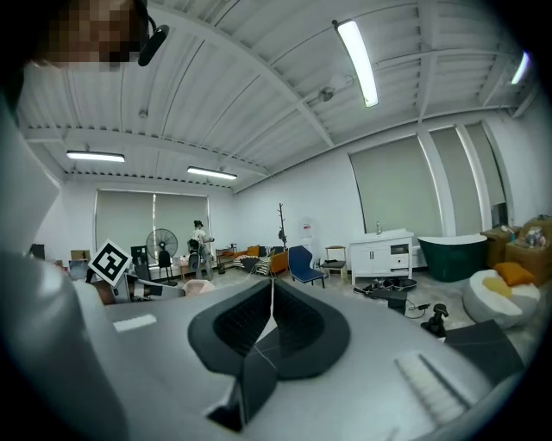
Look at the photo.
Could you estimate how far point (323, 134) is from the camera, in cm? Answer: 203.6
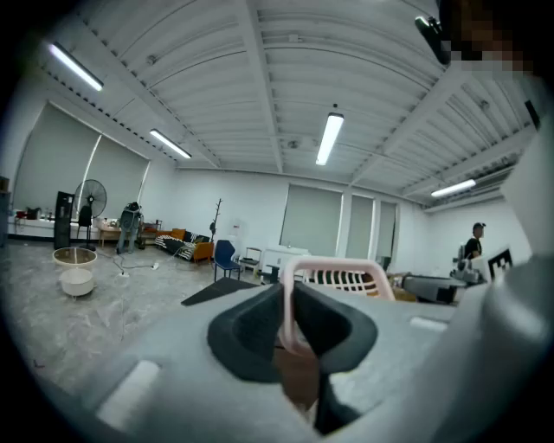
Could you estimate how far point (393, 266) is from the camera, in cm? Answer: 305.2
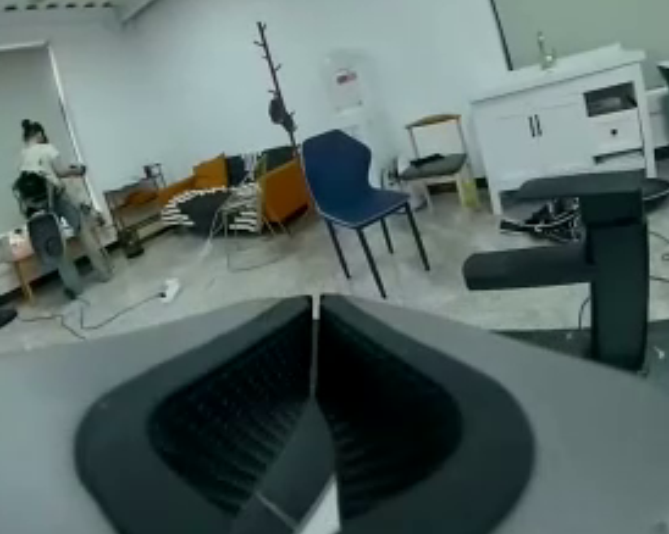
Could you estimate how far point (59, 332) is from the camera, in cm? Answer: 235.5
